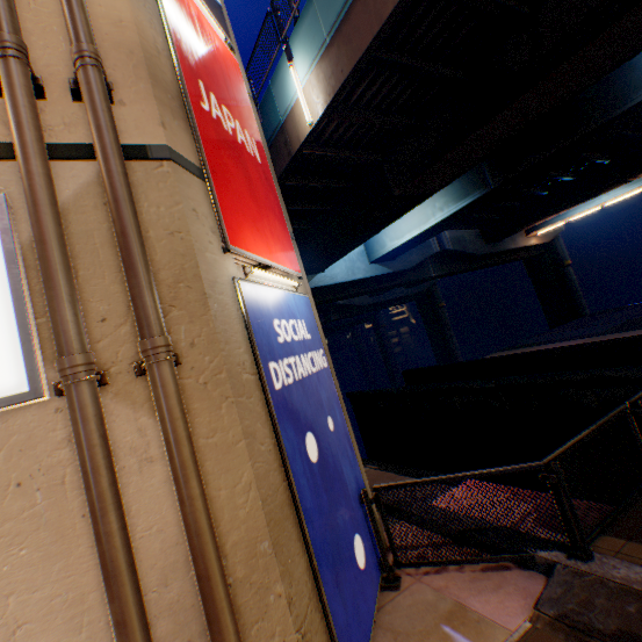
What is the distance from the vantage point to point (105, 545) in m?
2.35

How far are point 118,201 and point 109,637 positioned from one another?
3.13m

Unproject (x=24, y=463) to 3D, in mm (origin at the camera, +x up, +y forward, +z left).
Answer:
(-989, 2511, 2061)

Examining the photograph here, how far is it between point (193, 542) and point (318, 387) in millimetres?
3054

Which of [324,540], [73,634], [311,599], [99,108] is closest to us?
[73,634]

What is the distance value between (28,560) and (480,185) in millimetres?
17497

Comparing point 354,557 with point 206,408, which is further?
point 354,557

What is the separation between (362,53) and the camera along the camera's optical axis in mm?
7850

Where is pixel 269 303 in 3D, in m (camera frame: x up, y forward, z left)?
(0.23, 4.64, 0.65)

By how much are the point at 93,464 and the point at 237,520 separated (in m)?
1.28

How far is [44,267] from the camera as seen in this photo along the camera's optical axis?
2503 mm

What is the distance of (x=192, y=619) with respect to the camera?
9.22ft

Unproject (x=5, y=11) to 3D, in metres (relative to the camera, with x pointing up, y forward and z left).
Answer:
(2.43, 2.69, 2.48)

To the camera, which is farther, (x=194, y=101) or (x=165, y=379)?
(x=194, y=101)

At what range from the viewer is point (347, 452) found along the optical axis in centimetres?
588

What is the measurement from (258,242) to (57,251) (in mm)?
2648

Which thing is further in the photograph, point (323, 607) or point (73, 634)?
point (323, 607)

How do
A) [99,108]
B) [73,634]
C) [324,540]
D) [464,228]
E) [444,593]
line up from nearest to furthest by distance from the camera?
[73,634], [99,108], [324,540], [444,593], [464,228]

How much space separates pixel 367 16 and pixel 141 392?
8613 millimetres

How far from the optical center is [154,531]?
110 inches

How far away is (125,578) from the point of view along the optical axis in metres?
2.37

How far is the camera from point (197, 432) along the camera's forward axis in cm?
309

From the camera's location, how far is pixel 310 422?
15.6 feet
